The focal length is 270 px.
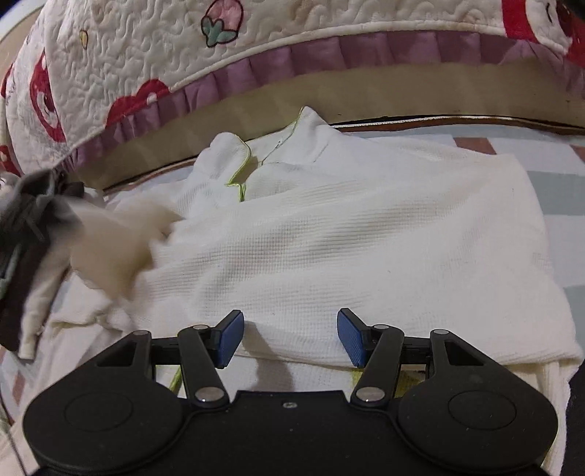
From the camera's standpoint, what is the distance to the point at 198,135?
1.323ft

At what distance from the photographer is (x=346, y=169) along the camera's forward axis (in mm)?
249

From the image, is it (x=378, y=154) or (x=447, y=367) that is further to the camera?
(x=378, y=154)

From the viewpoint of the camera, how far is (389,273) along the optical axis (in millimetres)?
161

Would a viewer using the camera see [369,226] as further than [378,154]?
No

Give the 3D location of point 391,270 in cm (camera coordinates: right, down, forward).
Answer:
(6.3, 1.0, 16.1)

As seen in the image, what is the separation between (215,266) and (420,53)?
32.0cm

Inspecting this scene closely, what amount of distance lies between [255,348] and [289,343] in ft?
0.074

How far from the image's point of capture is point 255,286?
7.35 inches

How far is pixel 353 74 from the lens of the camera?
0.278 metres

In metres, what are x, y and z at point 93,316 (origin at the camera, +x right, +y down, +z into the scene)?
(-0.207, 0.067, 0.230)

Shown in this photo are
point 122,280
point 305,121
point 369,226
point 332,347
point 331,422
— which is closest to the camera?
point 331,422

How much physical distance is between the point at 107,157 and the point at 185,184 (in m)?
0.299

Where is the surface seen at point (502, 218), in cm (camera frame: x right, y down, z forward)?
(15.4, -2.5, 15.2)

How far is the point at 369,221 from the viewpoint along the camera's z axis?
18.2 centimetres

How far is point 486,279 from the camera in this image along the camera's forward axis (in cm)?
13.3

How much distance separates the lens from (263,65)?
0.290 m

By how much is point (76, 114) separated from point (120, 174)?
0.180 m

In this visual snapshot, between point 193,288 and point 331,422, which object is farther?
point 193,288

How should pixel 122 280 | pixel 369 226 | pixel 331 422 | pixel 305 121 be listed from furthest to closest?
pixel 305 121 → pixel 122 280 → pixel 369 226 → pixel 331 422

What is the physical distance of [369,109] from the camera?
0.312 meters

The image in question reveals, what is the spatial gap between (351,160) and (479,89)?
0.212 meters

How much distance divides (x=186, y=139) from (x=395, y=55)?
346 millimetres
